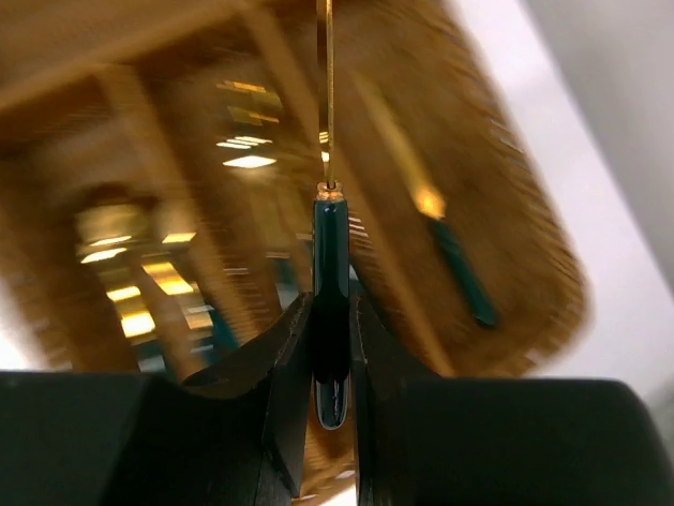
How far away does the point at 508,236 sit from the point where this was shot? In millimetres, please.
281 millimetres
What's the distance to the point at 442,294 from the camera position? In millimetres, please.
293 millimetres
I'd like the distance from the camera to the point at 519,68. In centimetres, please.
32.4 centimetres
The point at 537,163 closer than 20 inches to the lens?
yes
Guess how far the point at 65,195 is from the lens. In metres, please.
0.271 metres
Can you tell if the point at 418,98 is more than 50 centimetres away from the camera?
no
